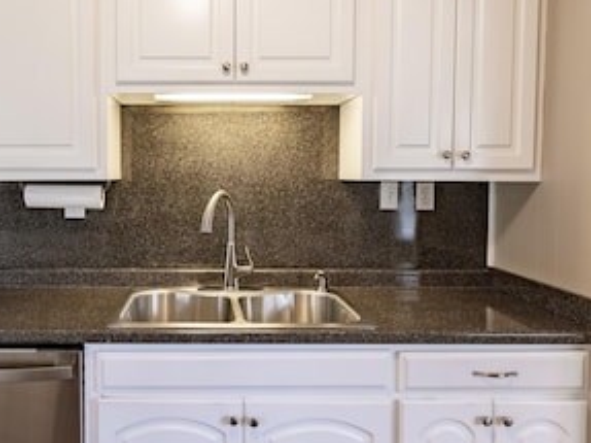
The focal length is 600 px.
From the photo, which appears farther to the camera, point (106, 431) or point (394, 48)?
point (394, 48)

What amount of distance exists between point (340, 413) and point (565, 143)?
116 centimetres

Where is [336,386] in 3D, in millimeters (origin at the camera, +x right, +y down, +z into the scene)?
(111, 493, 1880)

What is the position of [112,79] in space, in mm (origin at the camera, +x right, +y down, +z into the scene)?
(-642, -497, 1991)

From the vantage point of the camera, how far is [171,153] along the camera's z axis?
7.92ft

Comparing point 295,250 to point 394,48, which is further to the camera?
point 295,250

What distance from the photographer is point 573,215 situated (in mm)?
2114

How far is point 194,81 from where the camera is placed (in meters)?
2.03

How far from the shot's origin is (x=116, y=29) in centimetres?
198

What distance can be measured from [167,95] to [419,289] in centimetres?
125

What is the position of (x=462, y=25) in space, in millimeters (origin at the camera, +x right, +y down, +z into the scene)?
(562, -683, 2165)

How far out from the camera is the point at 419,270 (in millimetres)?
2569

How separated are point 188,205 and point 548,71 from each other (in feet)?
4.59

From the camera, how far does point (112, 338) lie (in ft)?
5.73

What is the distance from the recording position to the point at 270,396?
185cm

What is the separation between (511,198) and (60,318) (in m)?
1.76

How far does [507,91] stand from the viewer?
2.22 meters

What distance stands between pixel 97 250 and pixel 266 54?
1.05m

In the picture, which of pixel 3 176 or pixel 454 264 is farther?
pixel 454 264

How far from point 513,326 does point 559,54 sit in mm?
921

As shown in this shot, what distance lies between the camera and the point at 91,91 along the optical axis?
1991mm

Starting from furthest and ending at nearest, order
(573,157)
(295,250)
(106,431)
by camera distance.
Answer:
(295,250), (573,157), (106,431)

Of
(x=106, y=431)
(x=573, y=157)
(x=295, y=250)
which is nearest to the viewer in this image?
(x=106, y=431)
